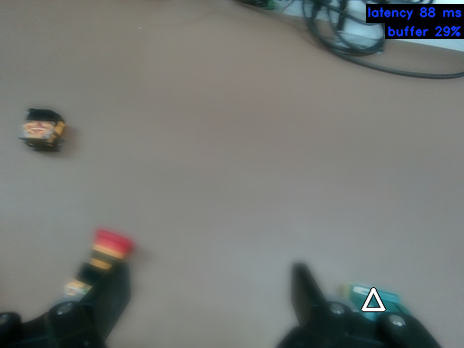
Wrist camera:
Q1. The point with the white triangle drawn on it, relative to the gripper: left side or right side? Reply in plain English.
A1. My answer: right.

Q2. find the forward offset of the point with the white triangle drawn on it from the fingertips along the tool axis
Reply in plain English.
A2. Something like 7.7cm.

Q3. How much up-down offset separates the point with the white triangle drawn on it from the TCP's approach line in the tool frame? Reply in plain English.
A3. Roughly 5.2cm down.

